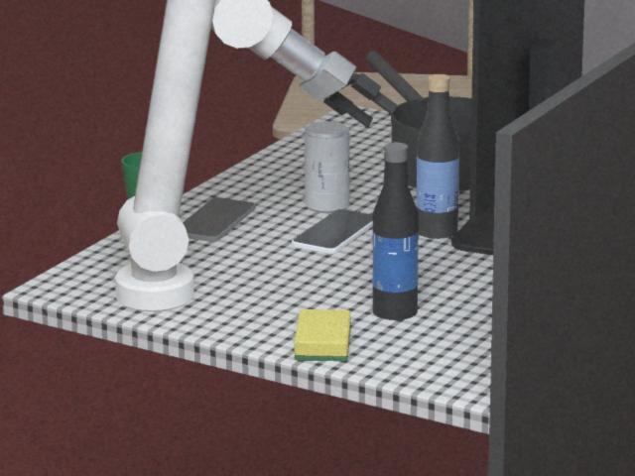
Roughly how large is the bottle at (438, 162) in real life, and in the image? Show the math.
Actual size ≈ 23.7 cm
Opposite edges: (438, 74), (438, 238)
Apparent size = 238 - 74 = 164 px
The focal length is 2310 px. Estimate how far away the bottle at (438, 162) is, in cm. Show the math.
Depth = focal length · actual size / apparent size = 2310 · 23.7 / 164 = 333.8 cm
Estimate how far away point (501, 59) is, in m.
3.058
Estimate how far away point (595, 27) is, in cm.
650.2
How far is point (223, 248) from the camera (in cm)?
325.3
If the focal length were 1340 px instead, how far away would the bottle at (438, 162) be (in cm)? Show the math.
Depth = focal length · actual size / apparent size = 1340 · 23.7 / 164 = 193.6 cm
